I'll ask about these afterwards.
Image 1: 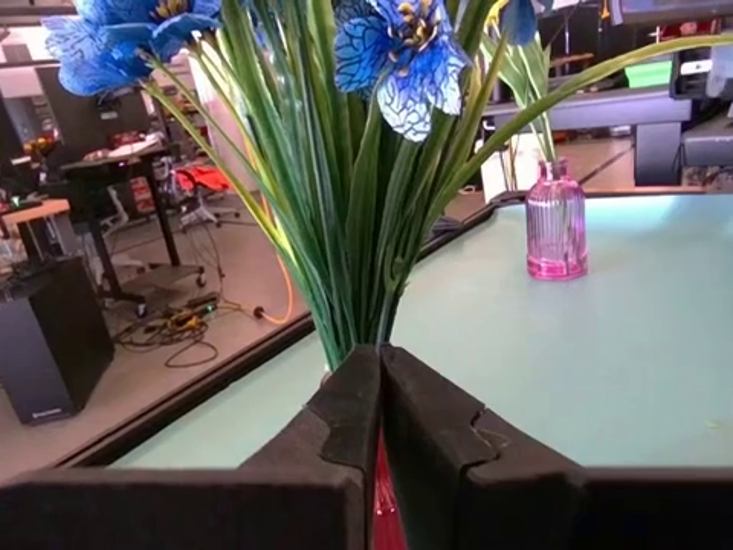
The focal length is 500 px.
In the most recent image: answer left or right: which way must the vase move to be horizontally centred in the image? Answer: Left.
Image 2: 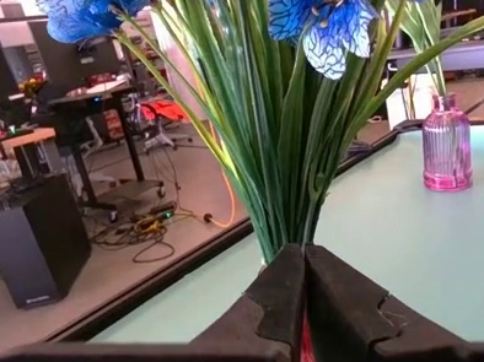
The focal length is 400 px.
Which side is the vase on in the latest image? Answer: Right.
